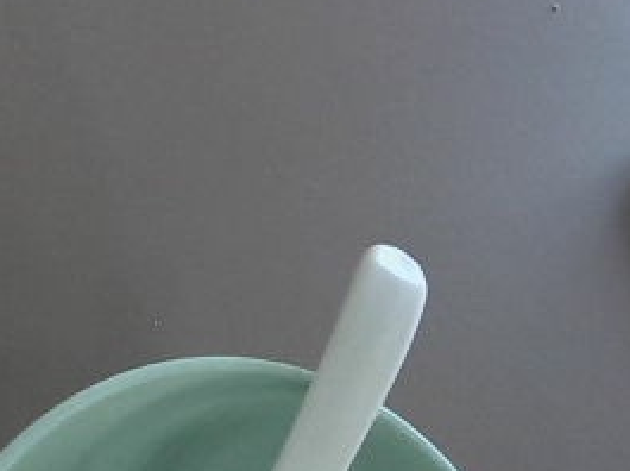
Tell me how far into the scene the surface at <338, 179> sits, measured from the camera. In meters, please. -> 0.339 metres
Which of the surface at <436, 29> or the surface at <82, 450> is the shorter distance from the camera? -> the surface at <82, 450>
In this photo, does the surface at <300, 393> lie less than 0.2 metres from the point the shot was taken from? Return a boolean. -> false
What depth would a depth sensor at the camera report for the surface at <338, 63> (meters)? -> 0.358 metres
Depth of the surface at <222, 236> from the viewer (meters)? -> 0.314 metres
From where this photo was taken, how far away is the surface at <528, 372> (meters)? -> 0.341 metres
